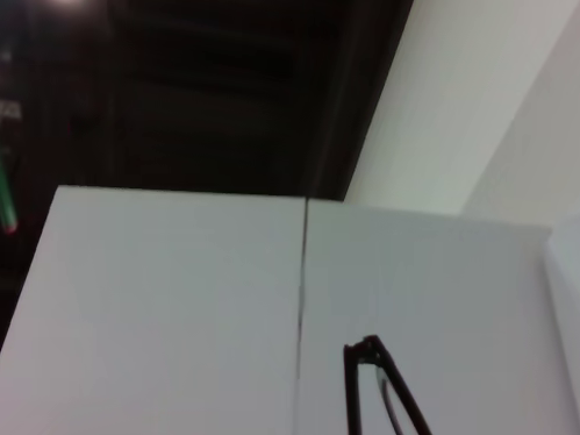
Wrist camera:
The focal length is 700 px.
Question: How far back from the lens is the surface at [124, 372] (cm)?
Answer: 91.4 centimetres

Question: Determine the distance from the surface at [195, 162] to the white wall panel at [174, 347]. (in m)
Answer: 3.922 metres

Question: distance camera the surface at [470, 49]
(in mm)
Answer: 2225 millimetres

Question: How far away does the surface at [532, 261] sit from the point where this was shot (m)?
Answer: 1.143 metres

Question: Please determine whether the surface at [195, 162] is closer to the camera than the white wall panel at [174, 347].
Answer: nope

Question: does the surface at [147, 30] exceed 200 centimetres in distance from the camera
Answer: yep

